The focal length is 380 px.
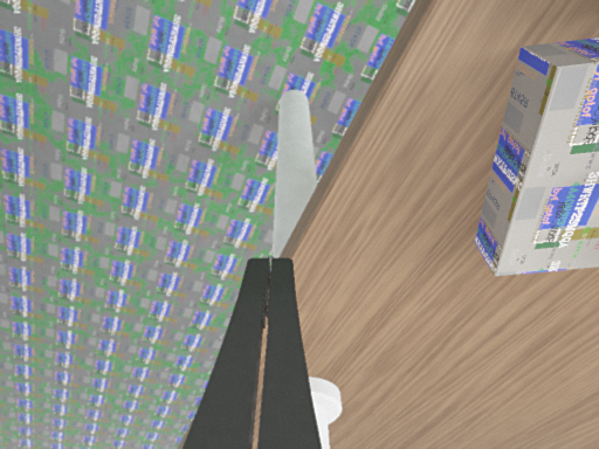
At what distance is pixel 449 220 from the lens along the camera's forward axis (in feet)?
0.978

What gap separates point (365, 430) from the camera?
0.526m

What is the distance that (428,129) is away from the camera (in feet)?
0.820

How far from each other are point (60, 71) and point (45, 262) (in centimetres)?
84.7

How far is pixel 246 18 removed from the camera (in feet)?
3.428

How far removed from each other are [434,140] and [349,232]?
9.3 cm

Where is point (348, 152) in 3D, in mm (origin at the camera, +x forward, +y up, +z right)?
(261, 49, 33)

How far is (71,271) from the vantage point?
64.22 inches

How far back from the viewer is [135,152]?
1.289 metres

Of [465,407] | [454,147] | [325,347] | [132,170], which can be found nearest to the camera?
[454,147]

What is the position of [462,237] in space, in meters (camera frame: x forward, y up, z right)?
(0.310, -0.011, 0.132)

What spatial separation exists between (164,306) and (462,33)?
5.903ft

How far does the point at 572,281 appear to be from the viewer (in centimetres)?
34.5

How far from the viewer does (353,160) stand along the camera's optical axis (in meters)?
0.263

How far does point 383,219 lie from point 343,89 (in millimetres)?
970

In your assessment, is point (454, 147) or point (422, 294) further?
point (422, 294)

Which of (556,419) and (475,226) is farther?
(556,419)

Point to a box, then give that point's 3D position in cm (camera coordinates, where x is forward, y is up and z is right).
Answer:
[546,165], at (22.3, 3.4, 14.4)
